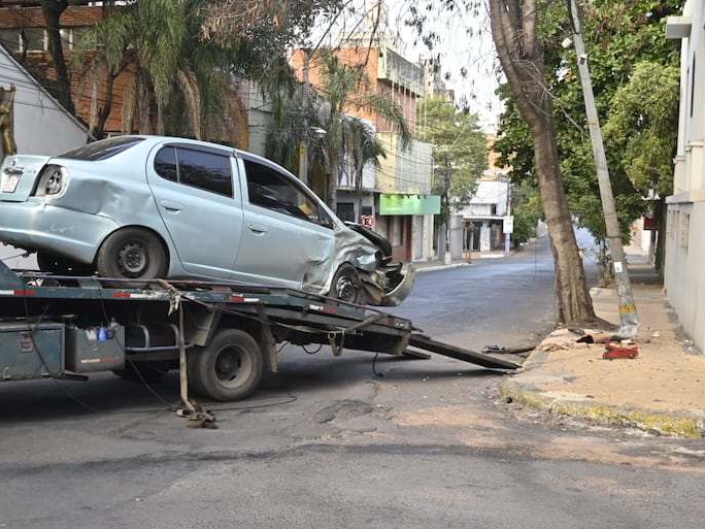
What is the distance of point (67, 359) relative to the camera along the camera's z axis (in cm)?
770

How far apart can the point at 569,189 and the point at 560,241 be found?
50.6ft

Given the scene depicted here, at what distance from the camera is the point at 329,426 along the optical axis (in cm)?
798

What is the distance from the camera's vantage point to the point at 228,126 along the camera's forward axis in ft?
68.9

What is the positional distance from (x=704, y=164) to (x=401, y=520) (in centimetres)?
1026

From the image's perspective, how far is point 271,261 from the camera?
949 cm

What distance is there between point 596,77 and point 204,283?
2238 cm

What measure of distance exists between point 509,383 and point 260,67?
12959 mm

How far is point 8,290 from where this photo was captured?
7195 mm

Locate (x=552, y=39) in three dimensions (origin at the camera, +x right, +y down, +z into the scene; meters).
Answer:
(5.84, -6.55, 25.37)

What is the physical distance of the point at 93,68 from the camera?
19203 mm

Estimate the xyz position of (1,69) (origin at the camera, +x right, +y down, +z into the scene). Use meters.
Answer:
(-7.84, -4.35, 19.25)

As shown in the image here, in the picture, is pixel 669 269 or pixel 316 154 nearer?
pixel 669 269

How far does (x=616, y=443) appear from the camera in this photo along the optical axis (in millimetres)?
7622

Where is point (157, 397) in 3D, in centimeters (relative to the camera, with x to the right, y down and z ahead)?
(-207, 141, 918)

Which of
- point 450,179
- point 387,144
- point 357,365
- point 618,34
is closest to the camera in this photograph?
point 357,365

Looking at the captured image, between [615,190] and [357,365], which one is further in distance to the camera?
[615,190]

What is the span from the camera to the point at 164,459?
651 cm

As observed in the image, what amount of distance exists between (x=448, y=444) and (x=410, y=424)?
863 mm

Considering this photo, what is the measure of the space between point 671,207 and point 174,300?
56.8 feet

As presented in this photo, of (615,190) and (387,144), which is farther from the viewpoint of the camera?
(387,144)

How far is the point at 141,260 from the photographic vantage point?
8366 millimetres

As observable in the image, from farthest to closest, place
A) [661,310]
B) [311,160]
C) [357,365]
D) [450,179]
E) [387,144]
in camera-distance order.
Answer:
[450,179], [387,144], [311,160], [661,310], [357,365]
